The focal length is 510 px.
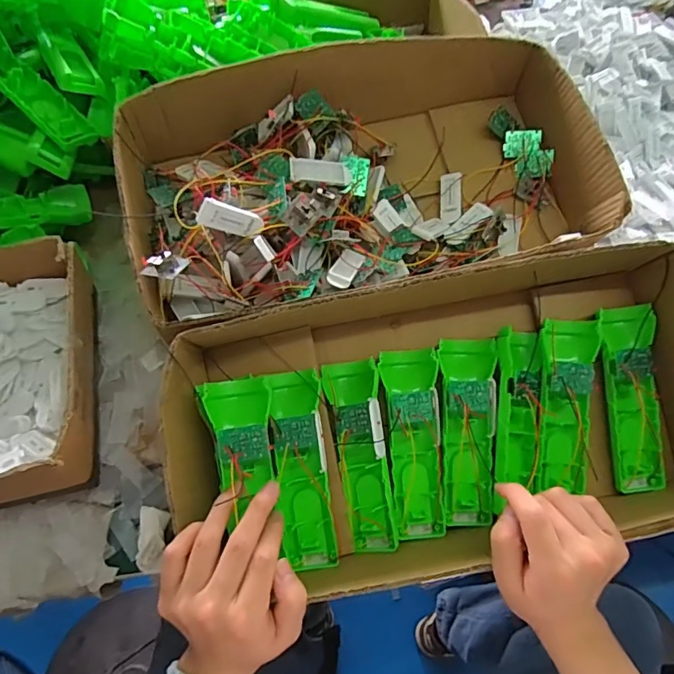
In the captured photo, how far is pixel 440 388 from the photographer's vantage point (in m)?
0.439

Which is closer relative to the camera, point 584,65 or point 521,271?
point 521,271

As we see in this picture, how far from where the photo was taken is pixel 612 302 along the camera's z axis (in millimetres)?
481

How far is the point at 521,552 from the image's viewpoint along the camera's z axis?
0.340 metres

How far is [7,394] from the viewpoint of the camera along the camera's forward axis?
441 mm

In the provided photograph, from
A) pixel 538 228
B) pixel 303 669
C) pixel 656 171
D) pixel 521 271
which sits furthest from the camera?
pixel 656 171

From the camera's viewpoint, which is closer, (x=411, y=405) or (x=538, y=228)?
(x=411, y=405)

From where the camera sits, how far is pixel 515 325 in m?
0.473

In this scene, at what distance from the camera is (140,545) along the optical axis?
42.2 centimetres

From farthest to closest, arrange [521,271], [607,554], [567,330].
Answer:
[567,330] > [521,271] > [607,554]

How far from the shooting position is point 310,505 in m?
0.414

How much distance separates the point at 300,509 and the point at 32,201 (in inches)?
16.71

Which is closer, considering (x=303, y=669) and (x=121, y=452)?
(x=121, y=452)

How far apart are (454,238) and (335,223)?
0.396 ft

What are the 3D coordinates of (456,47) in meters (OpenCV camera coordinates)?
(0.117, -0.278, 0.510)

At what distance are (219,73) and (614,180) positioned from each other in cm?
37.6

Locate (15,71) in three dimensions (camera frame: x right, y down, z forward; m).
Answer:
(-0.314, -0.258, 0.520)

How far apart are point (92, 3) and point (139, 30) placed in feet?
0.342

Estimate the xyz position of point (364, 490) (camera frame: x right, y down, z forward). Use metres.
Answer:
(0.024, 0.135, 0.434)

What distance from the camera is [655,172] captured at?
24.51 inches

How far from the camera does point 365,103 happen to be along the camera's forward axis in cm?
53.7

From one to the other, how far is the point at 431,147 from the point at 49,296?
40.7cm

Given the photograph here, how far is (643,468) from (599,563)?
0.483ft
